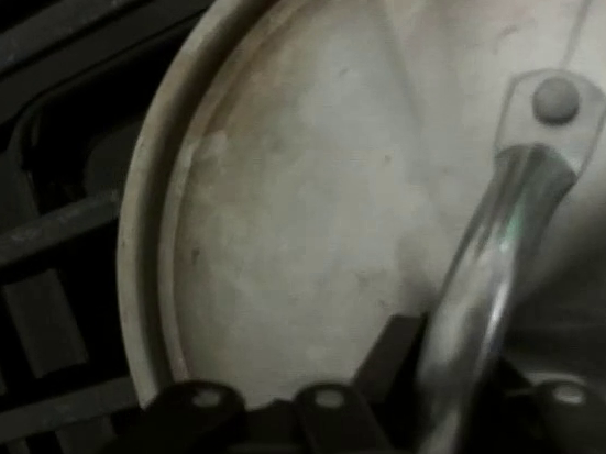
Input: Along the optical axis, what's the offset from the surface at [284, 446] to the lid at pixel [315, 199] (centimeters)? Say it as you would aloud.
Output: six centimetres
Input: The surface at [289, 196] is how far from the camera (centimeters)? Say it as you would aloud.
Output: eighteen centimetres
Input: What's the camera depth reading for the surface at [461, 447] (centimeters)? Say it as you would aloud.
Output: fourteen centimetres
